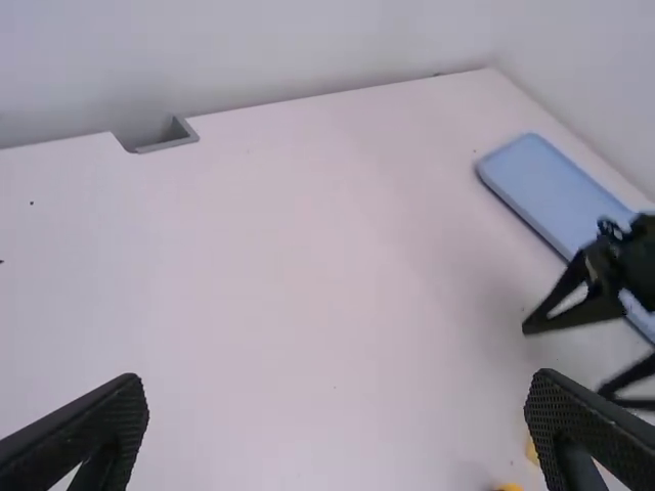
Operator: If you stretched a string from the spot at pixel (x=231, y=79) straight to the spot at pixel (x=407, y=441), how long would it be?
Robot: Approx. 0.368 metres
Operator: Checking: how far is the spot at pixel (x=247, y=367) from the spot at pixel (x=343, y=48)?
Robot: Approx. 0.406 metres
Operator: Tell me the distance from the camera to the spot at pixel (x=343, y=48).
Robot: Approx. 0.492 metres
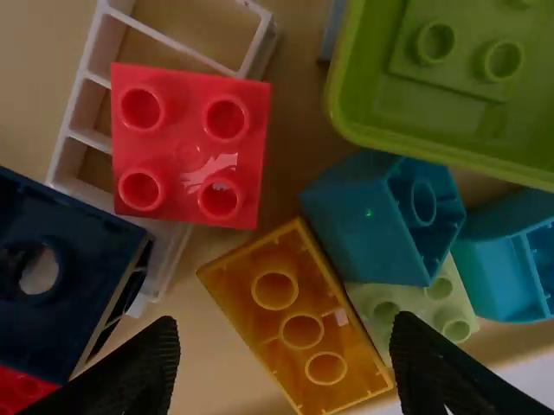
Operator: If you stretched a string from the spot at pixel (x=501, y=186) straight to the spot at pixel (x=415, y=112), how long would it be?
Robot: Approx. 0.049 metres
Operator: Checking: how far is the spot at pixel (x=138, y=144) from the spot at pixel (x=306, y=132)?
Robot: Approx. 0.053 metres
Operator: Tell me the distance from the camera to the spot at pixel (x=306, y=132).
Robot: Approx. 0.106 metres
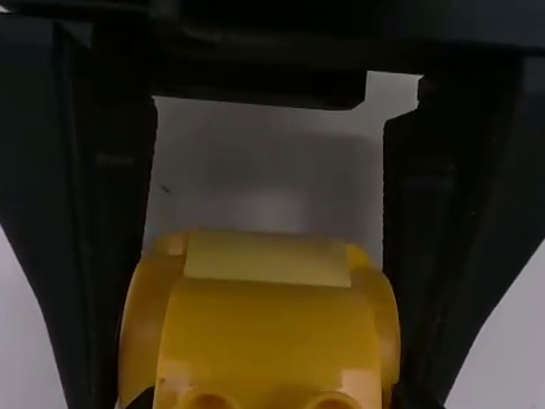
Operator: If you stretched a string from the spot at pixel (x=298, y=122) straight to the spot at pixel (x=111, y=329), how long would it be?
Robot: Approx. 0.085 metres
Operator: Checking: how far is the spot at pixel (x=139, y=95) from the spot at pixel (x=314, y=127)?
Robot: Approx. 0.064 metres
Operator: Tell me the distance from the camera to the spot at pixel (x=298, y=122).
Robot: Approx. 0.152 metres
